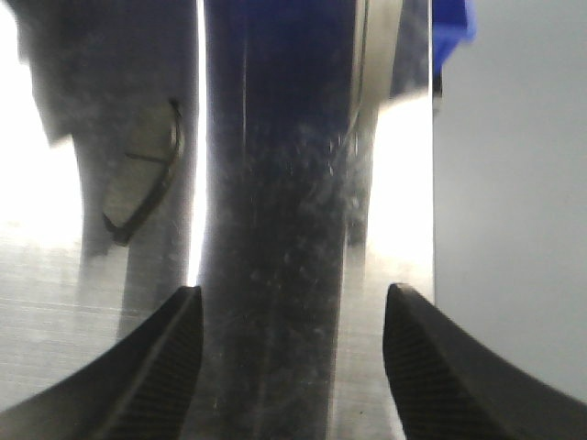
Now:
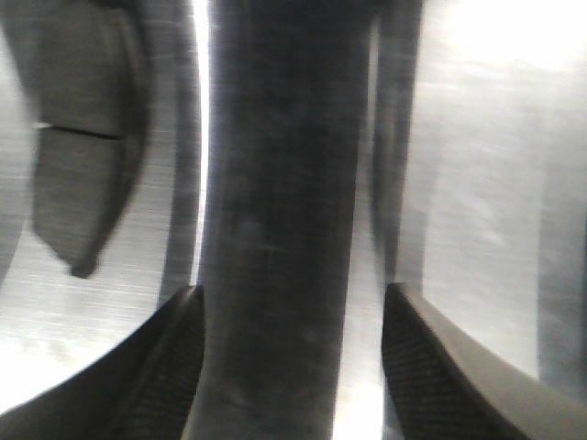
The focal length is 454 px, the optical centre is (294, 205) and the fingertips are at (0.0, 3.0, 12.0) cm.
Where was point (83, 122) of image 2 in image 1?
[149, 153]
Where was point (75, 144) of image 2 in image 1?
[141, 163]
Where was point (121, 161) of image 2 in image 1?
[163, 174]
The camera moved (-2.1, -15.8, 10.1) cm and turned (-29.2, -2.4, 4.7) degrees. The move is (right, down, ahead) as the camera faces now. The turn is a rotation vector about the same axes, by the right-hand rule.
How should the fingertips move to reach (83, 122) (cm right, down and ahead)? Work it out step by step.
Same point in image 1: (149, 153)
Lens distortion: small
Corrected for the turn = (149, 153) rotated by (29.2, 2.4, -4.7) degrees = (126, -103)
Disparity in y = -103 - 122 = -225 px
Pixels from centre = -103 - 205 = -308 px
Depth = (focal length × move down - pixels from centre × move ahead) / disparity = (454 × (-15.8) - (-308) × 10.1) / (-225) = (-7173.2 - (-3110.8)) / (-225) = -4062.4 / (-225) = 18.1 cm
Right of the camera = (x - centre x) × depth / focal length = (83 - 294) × 18.1 / 454 = -8.4 cm
Down from the camera = (y - centre y) × depth / focal length = (122 - 205) × 18.1 / 454 = -3.3 cm
From the fingertips = (right, down, depth) - fingertips = (-8.4, -3.3, 18.1) - (0.0, 3.0, 12.0) = (-8.4, -6.3, 6.1) cm
Between the fingers? no
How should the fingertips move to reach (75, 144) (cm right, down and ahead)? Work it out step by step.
Same point in image 1: (141, 163)
Lens distortion: small
Corrected for the turn = (141, 163) rotated by (29.2, 2.4, -4.7) degrees = (120, -88)
Disparity in y = -88 - 144 = -232 px
Pixels from centre = -88 - 205 = -293 px
Depth = (focal length × move down - pixels from centre × move ahead) / disparity = (454 × (-15.8) - (-293) × 10.1) / (-232) = (-7173.2 - (-2959.3)) / (-232) = -4213.9 / (-232) = 18.2 cm
Right of the camera = (x - centre x) × depth / focal length = (75 - 294) × 18.2 / 454 = -8.8 cm
Down from the camera = (y - centre y) × depth / focal length = (144 - 205) × 18.2 / 454 = -2.4 cm
From the fingertips = (right, down, depth) - fingertips = (-8.8, -2.4, 18.2) - (0.0, 3.0, 12.0) = (-8.8, -5.4, 6.2) cm
Between the fingers? no
